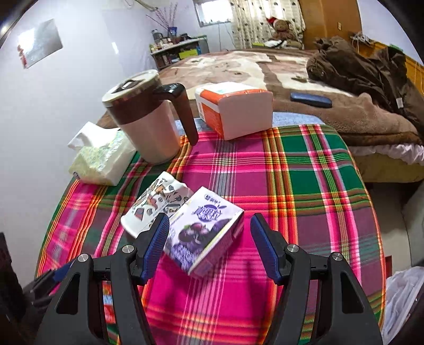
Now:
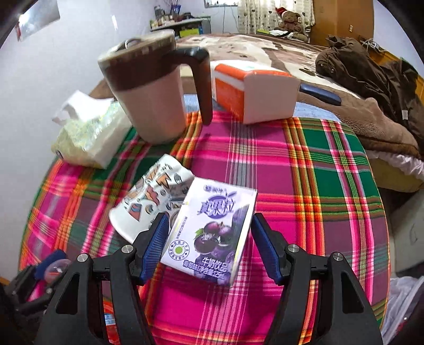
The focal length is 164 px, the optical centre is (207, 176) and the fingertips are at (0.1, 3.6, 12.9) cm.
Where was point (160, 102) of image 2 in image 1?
[154, 130]
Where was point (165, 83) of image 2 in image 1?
[156, 115]
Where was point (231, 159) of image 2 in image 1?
[214, 171]
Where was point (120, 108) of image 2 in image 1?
[124, 136]
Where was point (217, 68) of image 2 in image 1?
[202, 94]
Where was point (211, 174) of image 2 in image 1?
[198, 184]
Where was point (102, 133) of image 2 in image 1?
[112, 157]
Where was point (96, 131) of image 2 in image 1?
[107, 155]
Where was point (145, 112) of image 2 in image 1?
[145, 139]
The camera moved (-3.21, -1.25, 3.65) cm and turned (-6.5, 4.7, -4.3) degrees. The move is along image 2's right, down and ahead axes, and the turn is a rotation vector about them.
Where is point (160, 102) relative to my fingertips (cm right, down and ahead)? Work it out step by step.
In image 1: (154, 130)
Lens distortion: noticeable, but triangulation still works here
With the camera's turn undone = (154, 130) rotated by (6.5, -4.7, 4.3) degrees = (141, 103)
Shift in x = 141 - 160 = -19 px
Pixels from centre = 141 - 207 = -66 px
Depth = (focal length × move right - pixels from centre × move ahead) / shift = (164 × (-3.21) - (-66) × 3.65) / (-19) = (-526.44 - (-240.9)) / (-19) = -285.54 / (-19) = 15.0 cm
Right of the camera ≈ -4.9 cm
Down from the camera ≈ -7.6 cm
From the fingertips = (right, down, depth) - fingertips = (-4.9, -7.6, 15.0) - (0.1, 3.6, 12.9) = (-5.0, -11.2, 2.1) cm
Between the fingers? no
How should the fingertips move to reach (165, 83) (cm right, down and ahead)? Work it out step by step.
In image 1: (156, 115)
Lens distortion: noticeable, but triangulation still works here
With the camera's turn undone = (156, 115) rotated by (6.5, -4.7, 4.3) degrees = (144, 86)
Shift in x = 144 - 165 = -21 px
Pixels from centre = 144 - 207 = -63 px
Depth = (focal length × move right - pixels from centre × move ahead) / shift = (164 × (-3.21) - (-63) × 3.65) / (-21) = (-526.44 - (-229.95)) / (-21) = -296.49 / (-21) = 14.1 cm
Right of the camera ≈ -4.3 cm
Down from the camera ≈ -9.3 cm
From the fingertips = (right, down, depth) - fingertips = (-4.3, -9.3, 14.1) - (0.1, 3.6, 12.9) = (-4.4, -12.9, 1.2) cm
Between the fingers? no
